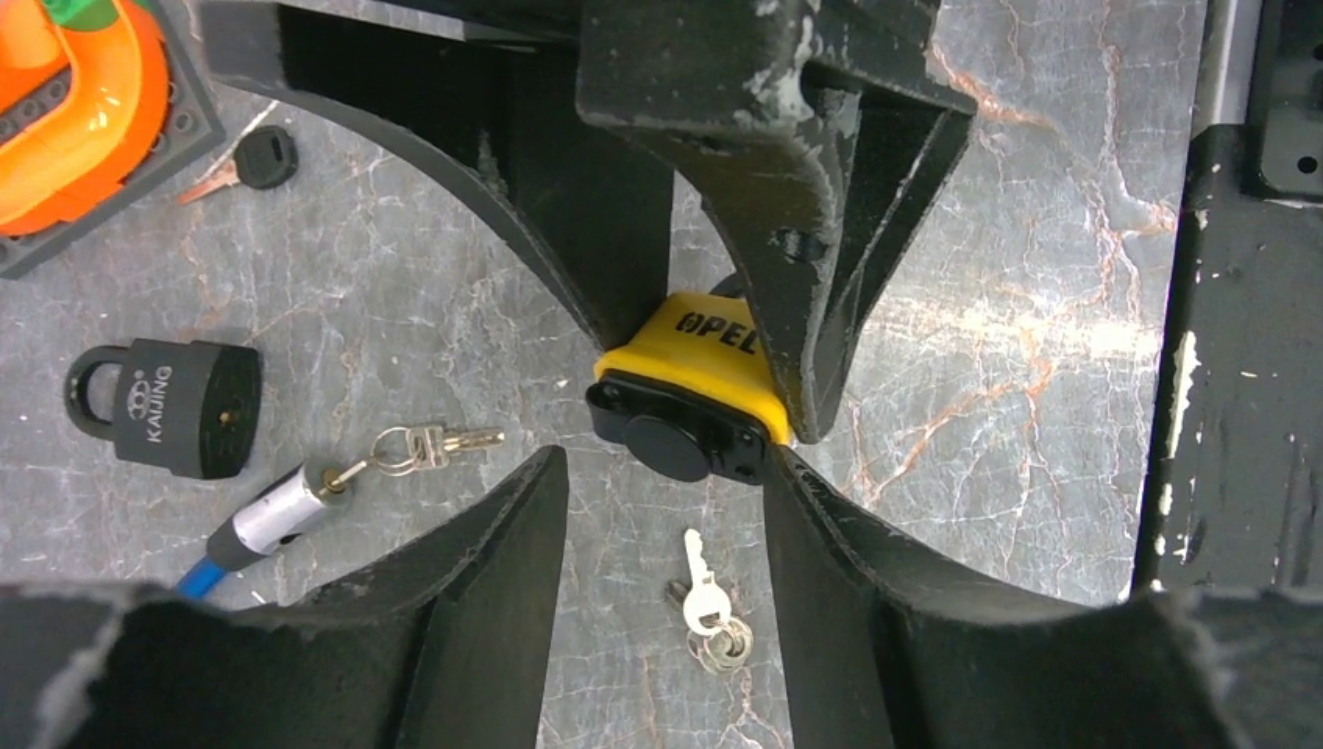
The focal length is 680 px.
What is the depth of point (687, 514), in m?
0.27
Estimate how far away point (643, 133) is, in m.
0.07
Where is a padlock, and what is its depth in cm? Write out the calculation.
Pixel: (181, 428)
Edge pixels: (152, 464), (170, 343)
Span in the image = √((170 - 152)² + (464 - 343)²) = 122 px
Physical span ≈ 5.0 cm
Depth = focal length × physical span / span in the image = 680 × 5.0 / 122 = 27.9 cm
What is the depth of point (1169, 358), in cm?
24.5
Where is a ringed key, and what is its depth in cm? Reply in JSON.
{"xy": [259, 167], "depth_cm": 29.6}
